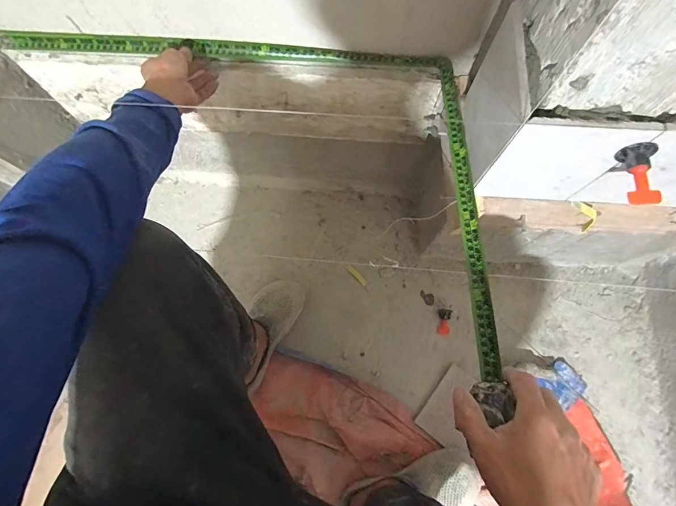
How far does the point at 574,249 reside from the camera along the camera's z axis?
73.3 cm

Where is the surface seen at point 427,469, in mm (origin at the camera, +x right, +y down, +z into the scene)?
(168, 410, 666)

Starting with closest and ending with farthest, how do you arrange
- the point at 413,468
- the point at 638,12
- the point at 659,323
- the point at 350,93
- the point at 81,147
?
the point at 638,12 < the point at 81,147 < the point at 350,93 < the point at 413,468 < the point at 659,323

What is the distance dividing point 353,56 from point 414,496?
0.685 m

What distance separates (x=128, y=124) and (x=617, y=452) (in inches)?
39.77

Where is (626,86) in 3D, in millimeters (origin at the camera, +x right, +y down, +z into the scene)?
(254, -147, 310)

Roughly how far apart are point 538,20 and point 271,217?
26.78 inches

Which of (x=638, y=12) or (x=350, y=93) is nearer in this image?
(x=638, y=12)

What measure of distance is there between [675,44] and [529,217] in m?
0.281

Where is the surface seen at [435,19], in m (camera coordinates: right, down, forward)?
(0.126, -0.304, 0.453)

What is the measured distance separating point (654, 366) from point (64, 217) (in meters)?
1.030

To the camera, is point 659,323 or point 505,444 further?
point 659,323

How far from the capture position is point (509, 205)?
48.8 centimetres

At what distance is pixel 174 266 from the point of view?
0.355 m

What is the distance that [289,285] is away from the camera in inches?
30.85

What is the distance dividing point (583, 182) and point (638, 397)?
609 mm

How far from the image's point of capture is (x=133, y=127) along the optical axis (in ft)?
1.142

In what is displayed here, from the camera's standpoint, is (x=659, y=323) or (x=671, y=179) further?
(x=659, y=323)

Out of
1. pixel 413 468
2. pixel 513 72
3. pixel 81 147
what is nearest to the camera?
pixel 81 147

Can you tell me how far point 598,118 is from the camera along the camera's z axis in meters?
0.333

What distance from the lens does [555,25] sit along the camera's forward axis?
0.322 m

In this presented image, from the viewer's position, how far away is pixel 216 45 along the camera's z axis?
0.514 metres

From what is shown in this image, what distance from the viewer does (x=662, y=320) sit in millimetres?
742
